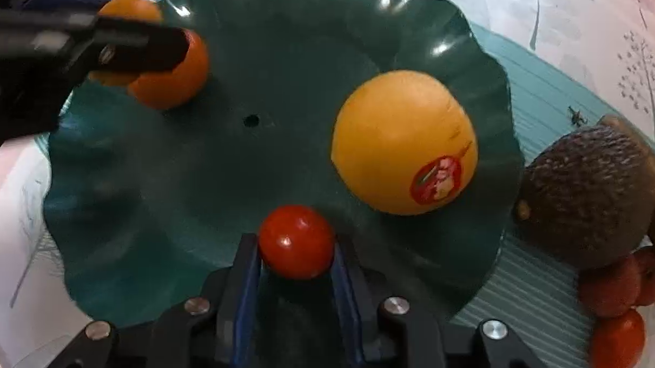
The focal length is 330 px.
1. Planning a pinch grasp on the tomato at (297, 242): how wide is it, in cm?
Probably around 2.7 cm.
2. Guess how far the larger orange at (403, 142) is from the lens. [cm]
Approximately 10.0 cm.
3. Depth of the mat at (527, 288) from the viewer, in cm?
Looks like 11.6 cm.
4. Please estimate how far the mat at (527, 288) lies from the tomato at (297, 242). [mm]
The distance is about 111 mm.
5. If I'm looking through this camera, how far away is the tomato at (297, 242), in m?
I'd say 0.110 m.
